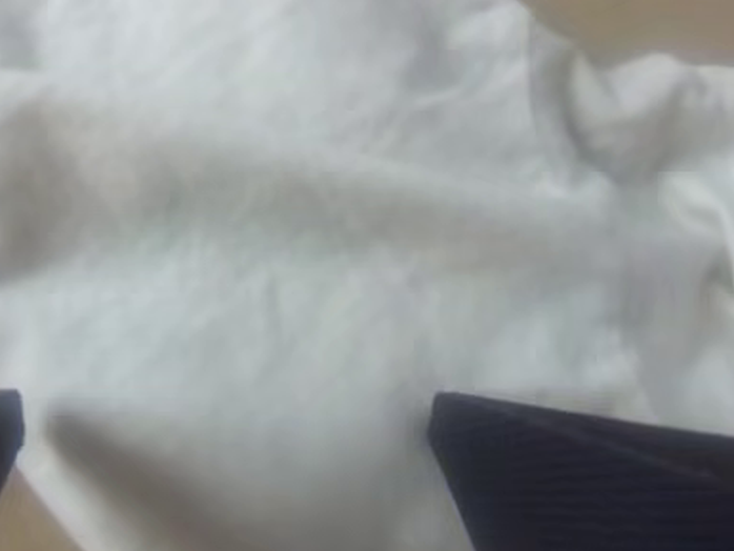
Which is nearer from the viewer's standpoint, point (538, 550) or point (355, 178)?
point (538, 550)

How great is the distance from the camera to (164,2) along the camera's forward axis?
0.129 metres

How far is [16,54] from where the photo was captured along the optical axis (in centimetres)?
11.8

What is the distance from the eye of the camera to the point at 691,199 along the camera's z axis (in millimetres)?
164

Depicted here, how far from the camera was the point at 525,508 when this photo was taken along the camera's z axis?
3.33 inches

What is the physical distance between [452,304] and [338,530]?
4.6cm

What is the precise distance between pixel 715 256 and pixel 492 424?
103 millimetres

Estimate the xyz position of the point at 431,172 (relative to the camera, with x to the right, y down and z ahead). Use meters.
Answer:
(0.013, -0.019, 0.124)

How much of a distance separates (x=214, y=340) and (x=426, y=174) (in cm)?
4.9

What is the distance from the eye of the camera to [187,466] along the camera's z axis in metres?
0.105

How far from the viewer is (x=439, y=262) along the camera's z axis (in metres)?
0.120

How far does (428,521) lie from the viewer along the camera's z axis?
0.381 ft

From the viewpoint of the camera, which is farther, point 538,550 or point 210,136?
point 210,136

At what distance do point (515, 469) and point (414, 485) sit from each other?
32mm

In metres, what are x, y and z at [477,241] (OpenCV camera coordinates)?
(0.021, -0.006, 0.122)

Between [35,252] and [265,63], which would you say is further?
[265,63]

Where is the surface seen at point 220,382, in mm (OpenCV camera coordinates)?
(-24, 18, 108)

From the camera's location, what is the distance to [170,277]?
0.110 m

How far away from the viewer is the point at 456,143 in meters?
0.138

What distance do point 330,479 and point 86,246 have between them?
0.059m

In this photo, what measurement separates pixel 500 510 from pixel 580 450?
2.3cm

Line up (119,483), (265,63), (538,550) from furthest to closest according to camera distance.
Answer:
(265,63)
(119,483)
(538,550)

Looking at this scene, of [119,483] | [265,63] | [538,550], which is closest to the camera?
[538,550]
